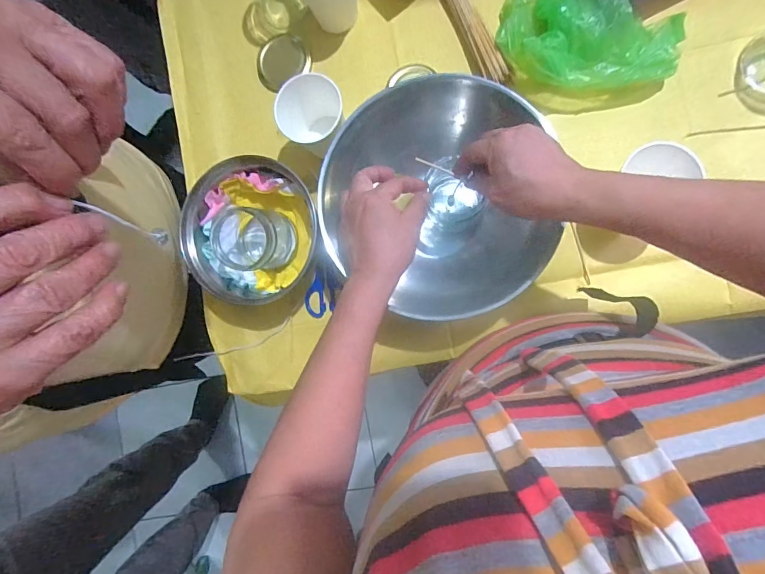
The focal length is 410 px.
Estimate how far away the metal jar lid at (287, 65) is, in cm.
52.4
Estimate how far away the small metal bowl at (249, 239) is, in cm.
48.8
